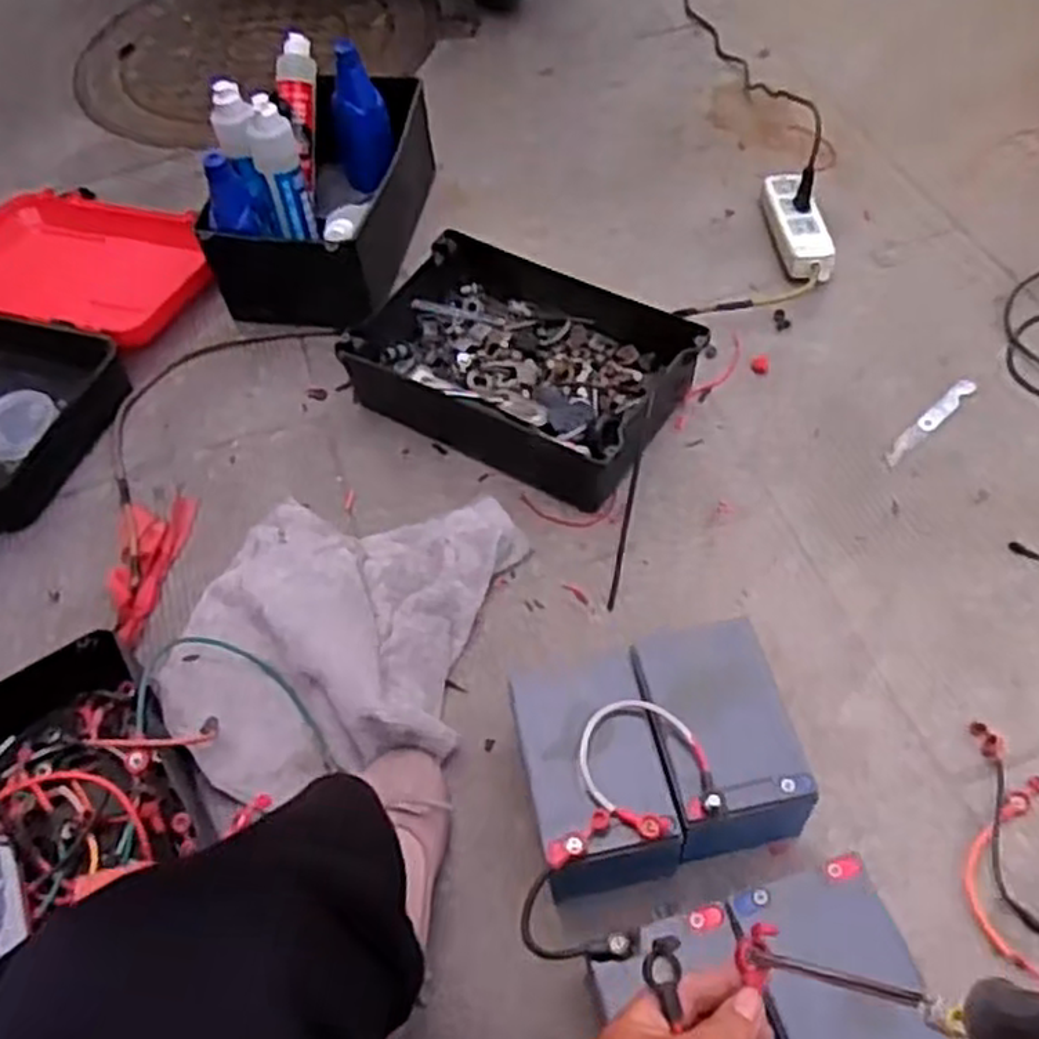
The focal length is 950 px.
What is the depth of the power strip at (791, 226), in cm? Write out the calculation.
Opposite edges: (782, 174), (821, 283)
Physical size ~ 14.0 cm
Size in pixels = sqrt((821 - 782)**2 + (283 - 174)**2) = 116 px
Depth = focal length * physical size / size in pixels = 950 * 14.0 / 116 = 114.7 cm
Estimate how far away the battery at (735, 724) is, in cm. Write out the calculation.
Opposite edges: (698, 626), (757, 847)
Physical size ~ 17.8 cm
Size in pixels = sqrt((757 - 698)**2 + (847 - 626)**2) = 229 px
Depth = focal length * physical size / size in pixels = 950 * 17.8 / 229 = 73.8 cm
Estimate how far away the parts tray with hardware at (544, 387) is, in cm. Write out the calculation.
Opposite edges: (389, 298), (662, 427)
Physical size ~ 32.8 cm
Size in pixels = sqrt((662 - 389)**2 + (427 - 298)**2) = 302 px
Depth = focal length * physical size / size in pixels = 950 * 32.8 / 302 = 103.2 cm
